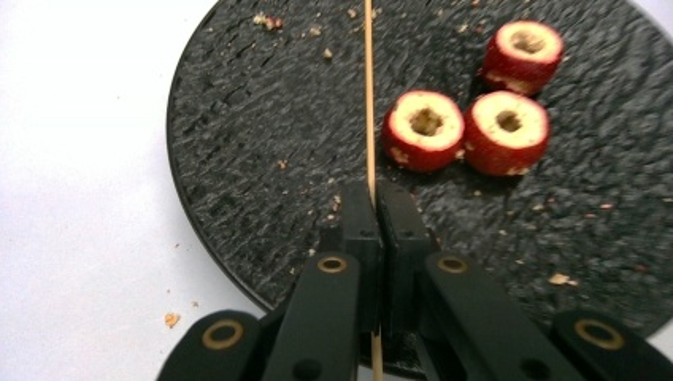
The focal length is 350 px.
What is the depth value of the red fruit at <421, 132>, in mm?
128 mm
Does the width of the red fruit at <421, 132> exceed 10 mm? Yes or no?
yes
distance the red fruit at <421, 132> and the round black plate at <267, 102>
(in mm)
63 mm
